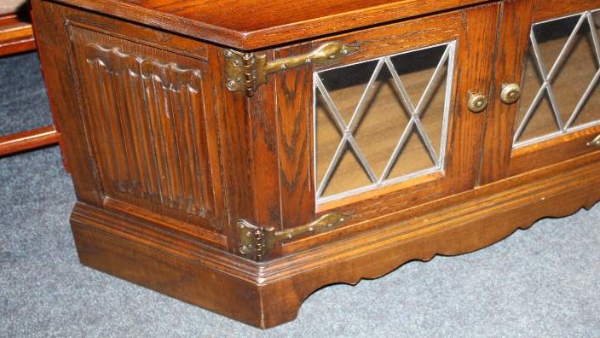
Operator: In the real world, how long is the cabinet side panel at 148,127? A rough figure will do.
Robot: It comes to about 0.3 m.
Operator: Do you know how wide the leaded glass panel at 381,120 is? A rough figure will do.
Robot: Probably around 0.2 m.
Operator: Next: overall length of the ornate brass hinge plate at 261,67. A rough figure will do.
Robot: close to 0.2 m
